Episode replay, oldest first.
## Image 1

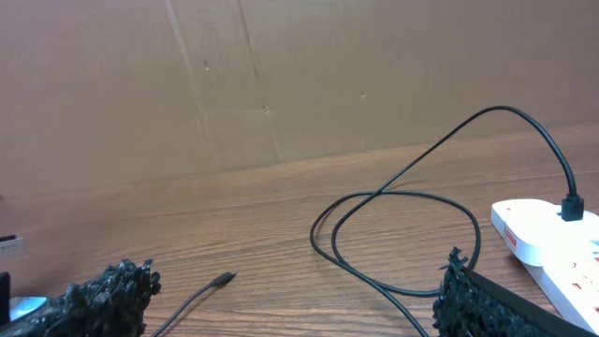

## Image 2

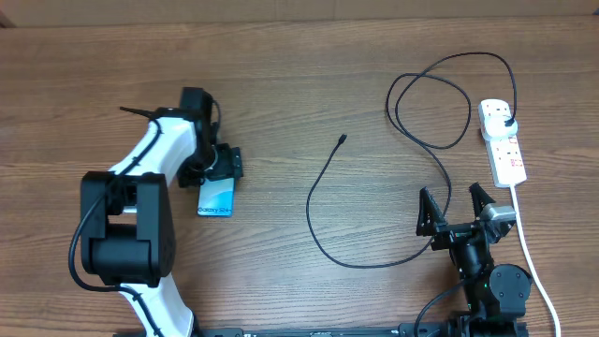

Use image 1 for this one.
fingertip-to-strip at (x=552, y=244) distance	26.8 centimetres
